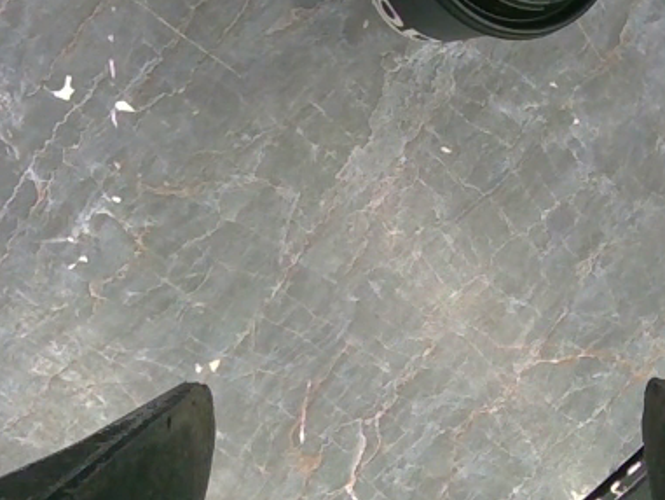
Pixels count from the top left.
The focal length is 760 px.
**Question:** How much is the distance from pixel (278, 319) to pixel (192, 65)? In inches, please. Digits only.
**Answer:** 5.1

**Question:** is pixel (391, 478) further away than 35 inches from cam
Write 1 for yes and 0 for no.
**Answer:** 0

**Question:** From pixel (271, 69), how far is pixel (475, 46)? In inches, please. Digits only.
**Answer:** 4.3

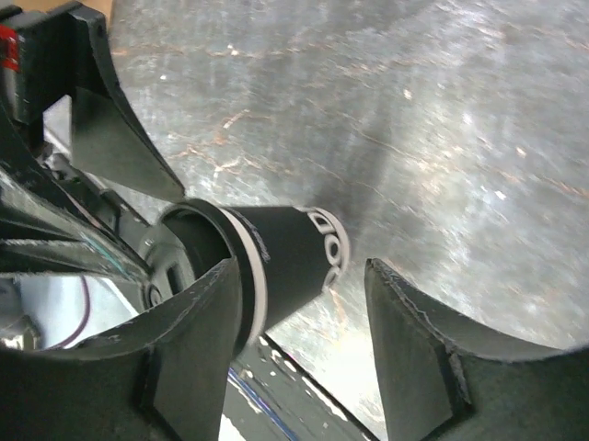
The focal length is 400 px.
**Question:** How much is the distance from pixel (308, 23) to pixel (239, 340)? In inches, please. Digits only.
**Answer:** 8.5

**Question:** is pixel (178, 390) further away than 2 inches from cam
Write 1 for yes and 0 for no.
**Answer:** 1

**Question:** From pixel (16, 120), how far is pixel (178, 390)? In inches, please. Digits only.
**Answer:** 7.5

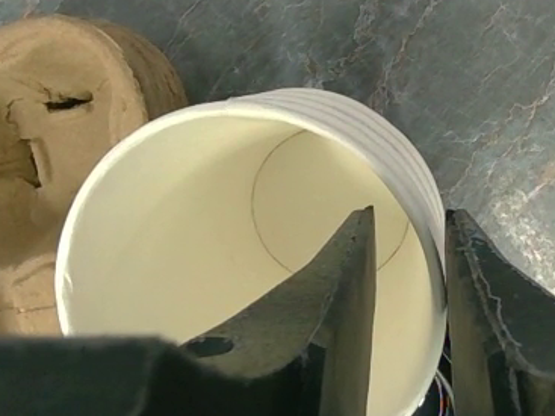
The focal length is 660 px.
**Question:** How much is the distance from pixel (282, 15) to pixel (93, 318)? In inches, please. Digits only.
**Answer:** 7.7

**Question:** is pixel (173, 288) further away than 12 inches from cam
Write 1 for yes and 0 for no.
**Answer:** 0

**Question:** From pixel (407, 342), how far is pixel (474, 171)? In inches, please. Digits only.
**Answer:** 6.7

